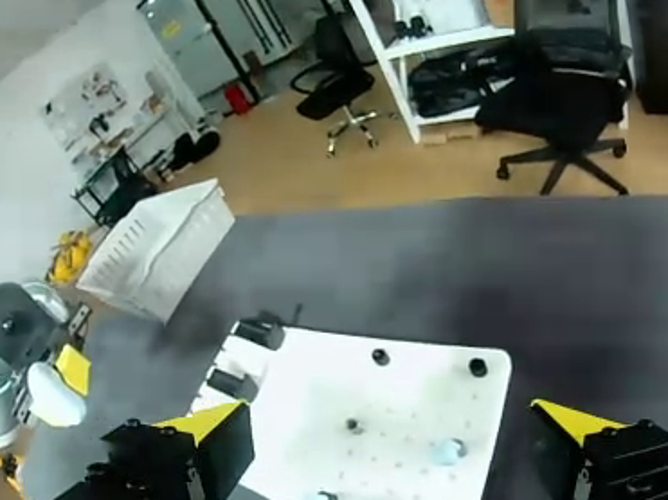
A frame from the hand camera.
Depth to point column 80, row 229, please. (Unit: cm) Point column 80, row 229 sits about 366.5cm away.
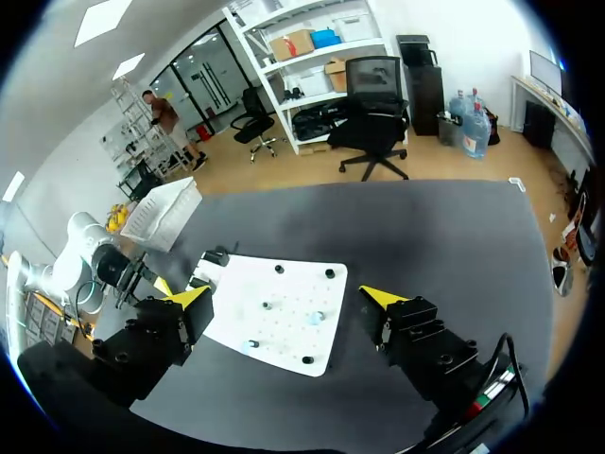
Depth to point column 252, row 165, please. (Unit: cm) Point column 252, row 165 sits about 230.5cm away.
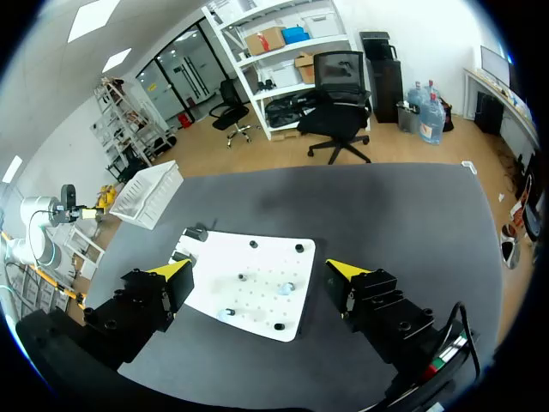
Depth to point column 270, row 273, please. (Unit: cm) Point column 270, row 273 sits about 26.1cm away.
